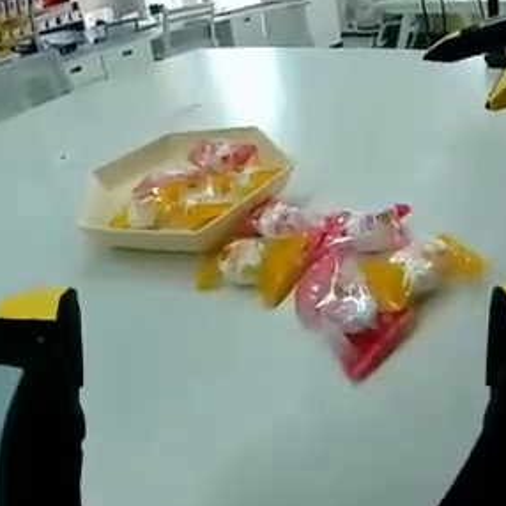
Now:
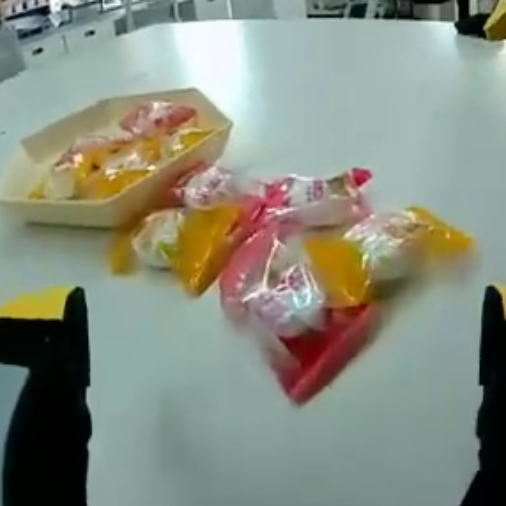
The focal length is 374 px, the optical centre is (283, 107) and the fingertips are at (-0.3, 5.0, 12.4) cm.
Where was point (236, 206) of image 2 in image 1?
[303, 235]
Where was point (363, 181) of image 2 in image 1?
[404, 214]
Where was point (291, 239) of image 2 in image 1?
[348, 261]
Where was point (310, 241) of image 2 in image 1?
[364, 263]
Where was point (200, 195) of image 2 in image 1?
[273, 226]
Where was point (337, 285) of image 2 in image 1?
[384, 296]
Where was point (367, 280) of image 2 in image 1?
[407, 292]
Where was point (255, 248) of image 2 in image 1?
[322, 268]
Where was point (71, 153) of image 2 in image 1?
[148, 186]
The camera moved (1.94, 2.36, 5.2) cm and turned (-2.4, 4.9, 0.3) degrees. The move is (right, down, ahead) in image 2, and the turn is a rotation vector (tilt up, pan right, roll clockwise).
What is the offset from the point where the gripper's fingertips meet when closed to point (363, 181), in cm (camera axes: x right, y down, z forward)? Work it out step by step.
Same point in image 1: (404, 214)
Lens distortion: too large to triangulate
Estimated depth: about 21.6 cm
Right of the camera: about 4.8 cm
Down from the camera: about 4.4 cm
Offset = (right, down, depth) - fingertips = (4.8, 4.4, 21.6) - (-0.3, 5.0, 12.4) = (5.1, -0.6, 9.2) cm
Between the fingers? no
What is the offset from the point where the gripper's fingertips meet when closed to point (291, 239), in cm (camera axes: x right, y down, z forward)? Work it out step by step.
Same point in image 1: (348, 261)
Lens distortion: too large to triangulate
Estimated depth: about 17.8 cm
Right of the camera: about 0.4 cm
Down from the camera: about 6.6 cm
Offset = (right, down, depth) - fingertips = (0.4, 6.6, 17.8) - (-0.3, 5.0, 12.4) = (0.7, 1.6, 5.4) cm
Between the fingers? no
